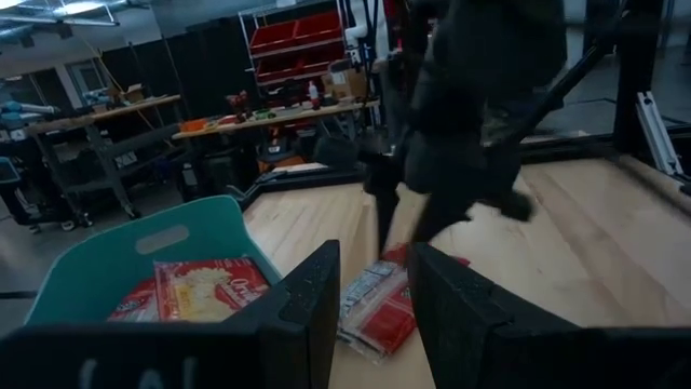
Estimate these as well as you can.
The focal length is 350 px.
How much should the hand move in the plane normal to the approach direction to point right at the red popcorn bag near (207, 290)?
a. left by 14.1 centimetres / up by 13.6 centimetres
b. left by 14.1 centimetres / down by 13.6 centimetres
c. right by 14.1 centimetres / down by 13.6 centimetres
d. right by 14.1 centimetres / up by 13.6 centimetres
b

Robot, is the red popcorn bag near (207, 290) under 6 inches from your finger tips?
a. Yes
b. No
b

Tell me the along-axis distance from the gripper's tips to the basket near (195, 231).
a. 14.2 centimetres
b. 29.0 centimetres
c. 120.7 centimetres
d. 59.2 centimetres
b

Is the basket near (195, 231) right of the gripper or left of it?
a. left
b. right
a

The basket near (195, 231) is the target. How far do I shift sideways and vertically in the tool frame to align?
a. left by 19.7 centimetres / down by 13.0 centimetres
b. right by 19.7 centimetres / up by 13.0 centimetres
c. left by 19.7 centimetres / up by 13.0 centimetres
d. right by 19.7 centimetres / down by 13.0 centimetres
a

